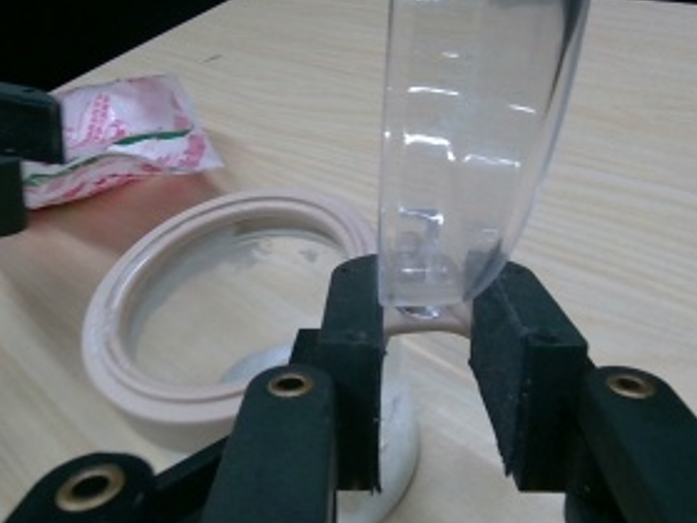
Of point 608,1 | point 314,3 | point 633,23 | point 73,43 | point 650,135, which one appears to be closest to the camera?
point 650,135

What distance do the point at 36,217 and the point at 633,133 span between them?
37.3 centimetres

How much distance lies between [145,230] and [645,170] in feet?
0.928

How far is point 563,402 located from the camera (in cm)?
7.4

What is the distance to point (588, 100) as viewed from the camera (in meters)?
0.335

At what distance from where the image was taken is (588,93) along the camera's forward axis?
1.120 ft

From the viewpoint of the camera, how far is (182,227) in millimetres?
178

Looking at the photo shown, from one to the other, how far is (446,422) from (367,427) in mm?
135

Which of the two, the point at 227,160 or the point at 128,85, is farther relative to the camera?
the point at 227,160

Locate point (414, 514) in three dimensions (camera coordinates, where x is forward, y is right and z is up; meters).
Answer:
(0.179, 0.022, -0.085)

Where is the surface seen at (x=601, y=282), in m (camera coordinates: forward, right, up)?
(0.232, 0.112, -0.009)

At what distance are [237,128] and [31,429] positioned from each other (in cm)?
23.4

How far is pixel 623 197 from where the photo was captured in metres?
0.266

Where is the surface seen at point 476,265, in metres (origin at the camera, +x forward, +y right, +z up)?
(0.087, 0.021, -0.001)

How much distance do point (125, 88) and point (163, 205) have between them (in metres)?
0.070

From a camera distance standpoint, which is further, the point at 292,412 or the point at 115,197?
the point at 115,197

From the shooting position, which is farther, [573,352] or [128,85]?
[128,85]

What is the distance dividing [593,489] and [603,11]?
460mm

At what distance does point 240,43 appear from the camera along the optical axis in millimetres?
505

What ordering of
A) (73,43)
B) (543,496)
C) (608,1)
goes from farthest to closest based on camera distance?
1. (73,43)
2. (608,1)
3. (543,496)

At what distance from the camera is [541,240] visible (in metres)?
0.256

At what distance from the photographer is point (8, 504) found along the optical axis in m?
0.215

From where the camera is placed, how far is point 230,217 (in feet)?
0.592
